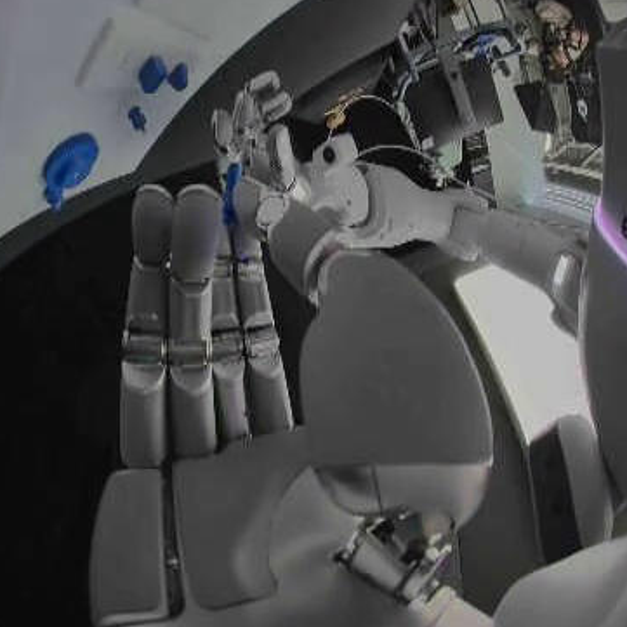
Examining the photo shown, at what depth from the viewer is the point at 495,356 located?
148.6cm

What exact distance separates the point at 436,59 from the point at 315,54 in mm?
1013

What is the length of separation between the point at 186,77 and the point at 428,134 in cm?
124.7

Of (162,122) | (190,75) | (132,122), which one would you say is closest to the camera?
(132,122)

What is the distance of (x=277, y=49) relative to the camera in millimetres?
243

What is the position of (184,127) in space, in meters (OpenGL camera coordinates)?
(-0.207, 0.244, -0.294)

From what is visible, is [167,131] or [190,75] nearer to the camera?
[190,75]

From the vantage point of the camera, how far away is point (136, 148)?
0.737 ft

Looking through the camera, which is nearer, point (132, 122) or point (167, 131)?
point (132, 122)

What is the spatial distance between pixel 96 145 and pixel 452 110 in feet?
4.39

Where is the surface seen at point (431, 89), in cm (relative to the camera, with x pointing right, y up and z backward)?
(61.9, 88.0, -87.7)

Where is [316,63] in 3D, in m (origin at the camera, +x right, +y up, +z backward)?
(0.018, 0.414, -0.373)

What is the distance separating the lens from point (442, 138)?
984 mm

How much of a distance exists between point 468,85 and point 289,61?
105.0 centimetres

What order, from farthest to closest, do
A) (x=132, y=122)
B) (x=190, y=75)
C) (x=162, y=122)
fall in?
(x=162, y=122)
(x=190, y=75)
(x=132, y=122)

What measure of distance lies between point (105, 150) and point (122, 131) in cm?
3.0

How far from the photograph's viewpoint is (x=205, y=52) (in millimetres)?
157

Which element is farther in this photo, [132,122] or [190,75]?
[190,75]

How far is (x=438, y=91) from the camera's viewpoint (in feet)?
2.83

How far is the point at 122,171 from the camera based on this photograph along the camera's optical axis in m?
0.24

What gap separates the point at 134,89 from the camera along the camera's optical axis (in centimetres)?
12.6

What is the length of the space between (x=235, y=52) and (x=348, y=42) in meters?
0.28

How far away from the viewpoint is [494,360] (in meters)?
1.47
